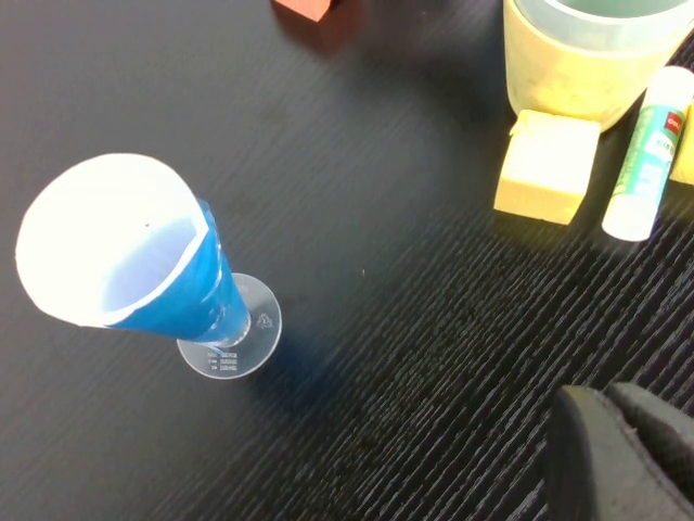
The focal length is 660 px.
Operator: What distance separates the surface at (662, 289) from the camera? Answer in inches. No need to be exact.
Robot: 12 inches
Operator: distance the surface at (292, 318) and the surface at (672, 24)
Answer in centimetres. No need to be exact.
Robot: 20 centimetres
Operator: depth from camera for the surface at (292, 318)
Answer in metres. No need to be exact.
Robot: 0.32 metres
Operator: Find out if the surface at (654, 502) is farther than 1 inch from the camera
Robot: yes
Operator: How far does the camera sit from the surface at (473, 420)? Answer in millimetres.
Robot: 293 millimetres
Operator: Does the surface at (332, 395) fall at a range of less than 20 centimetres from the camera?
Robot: no
